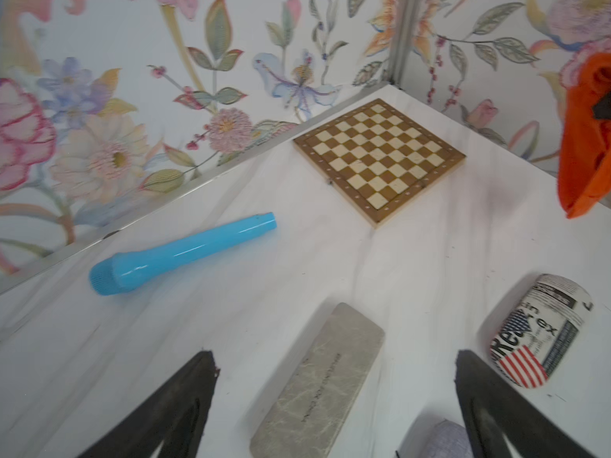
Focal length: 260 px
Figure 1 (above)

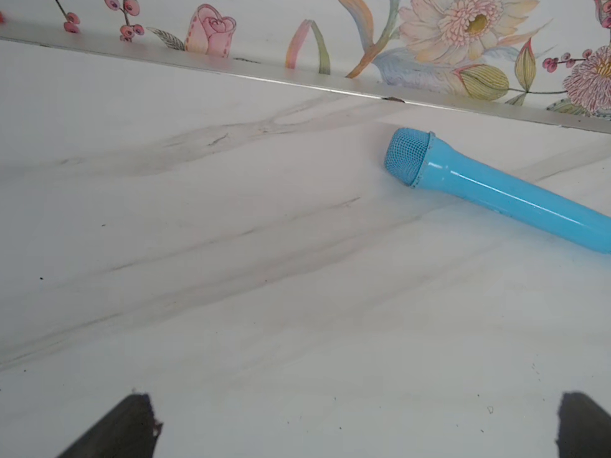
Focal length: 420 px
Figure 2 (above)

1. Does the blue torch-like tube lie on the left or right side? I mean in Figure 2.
right
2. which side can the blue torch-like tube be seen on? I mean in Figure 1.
left
